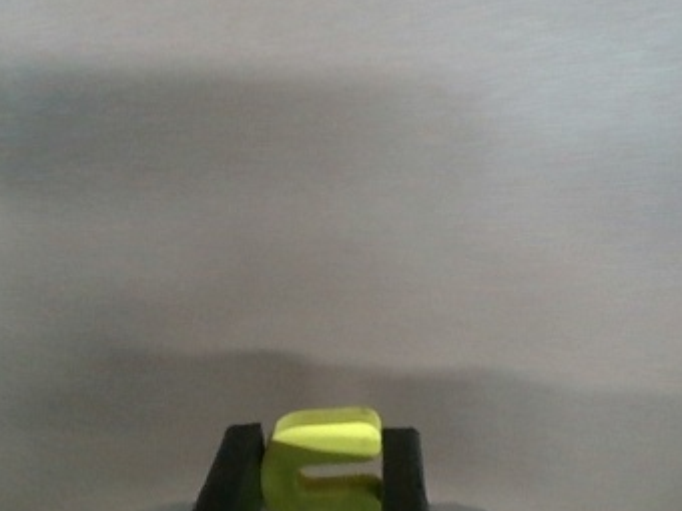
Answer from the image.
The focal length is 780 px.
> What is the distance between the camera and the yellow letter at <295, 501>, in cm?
15.2 cm.
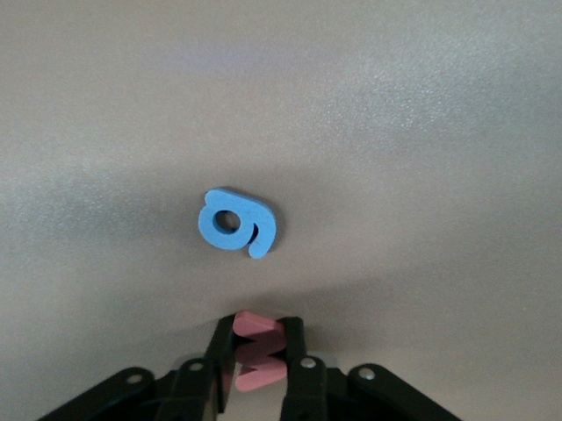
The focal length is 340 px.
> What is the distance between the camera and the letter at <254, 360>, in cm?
14.9 cm.
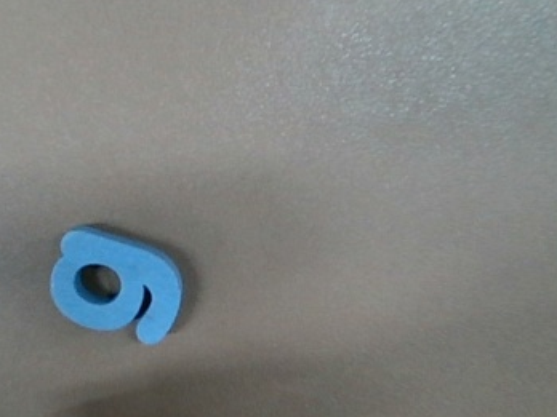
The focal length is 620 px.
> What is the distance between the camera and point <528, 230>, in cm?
16.5 cm.
